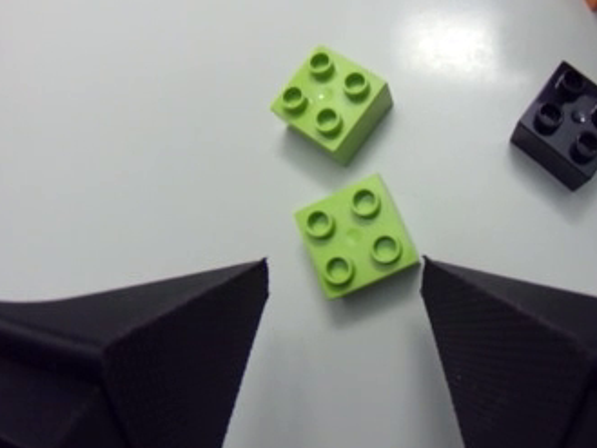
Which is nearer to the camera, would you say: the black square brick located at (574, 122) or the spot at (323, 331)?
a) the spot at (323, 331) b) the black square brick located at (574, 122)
b)

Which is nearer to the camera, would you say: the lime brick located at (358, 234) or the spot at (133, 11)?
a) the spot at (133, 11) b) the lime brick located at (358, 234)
b)

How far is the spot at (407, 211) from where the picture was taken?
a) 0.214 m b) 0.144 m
b)

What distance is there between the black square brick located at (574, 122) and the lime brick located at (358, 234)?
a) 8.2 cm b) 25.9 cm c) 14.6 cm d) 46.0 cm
a)

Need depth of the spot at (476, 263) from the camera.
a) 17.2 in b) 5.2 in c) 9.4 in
b)

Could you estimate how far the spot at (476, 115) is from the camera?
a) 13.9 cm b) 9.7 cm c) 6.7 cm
a)

